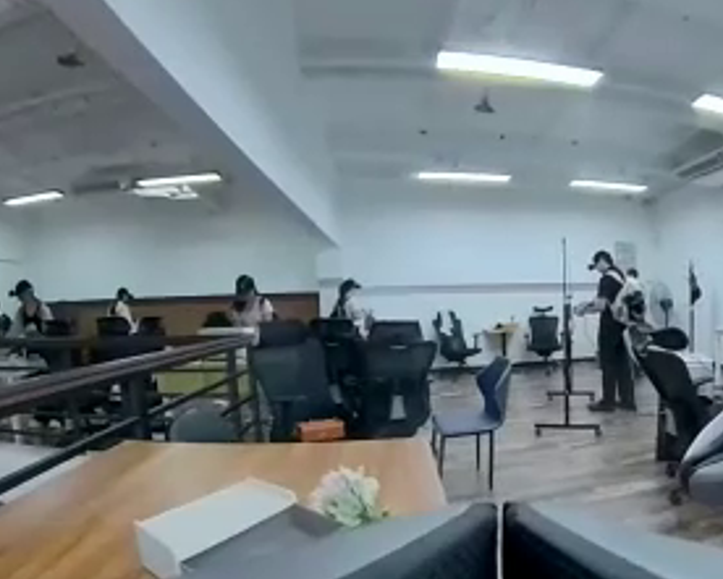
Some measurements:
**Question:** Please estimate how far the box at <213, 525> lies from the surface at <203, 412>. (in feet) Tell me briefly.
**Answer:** Around 3.7ft.

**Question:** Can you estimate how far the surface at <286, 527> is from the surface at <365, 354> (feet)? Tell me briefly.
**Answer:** roughly 6.6ft

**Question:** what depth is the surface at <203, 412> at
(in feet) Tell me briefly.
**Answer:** About 5.6ft.

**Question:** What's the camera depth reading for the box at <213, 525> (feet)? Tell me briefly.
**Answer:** Roughly 2.1ft.

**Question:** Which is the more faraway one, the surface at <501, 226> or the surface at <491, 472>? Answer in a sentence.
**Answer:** The surface at <501, 226> is further away.

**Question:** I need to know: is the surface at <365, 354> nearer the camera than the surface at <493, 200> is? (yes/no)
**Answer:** yes

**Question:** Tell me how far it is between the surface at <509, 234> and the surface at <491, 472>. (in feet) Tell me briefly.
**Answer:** ~15.0ft

